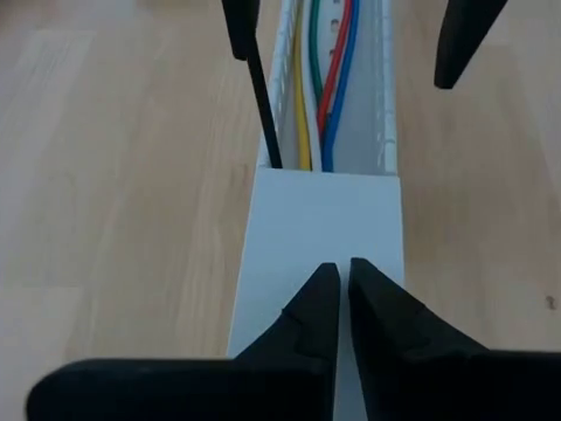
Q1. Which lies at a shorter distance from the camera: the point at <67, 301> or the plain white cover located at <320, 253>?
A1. the plain white cover located at <320, 253>

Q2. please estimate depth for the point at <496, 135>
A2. 191 mm

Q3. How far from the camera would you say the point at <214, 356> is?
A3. 152 mm

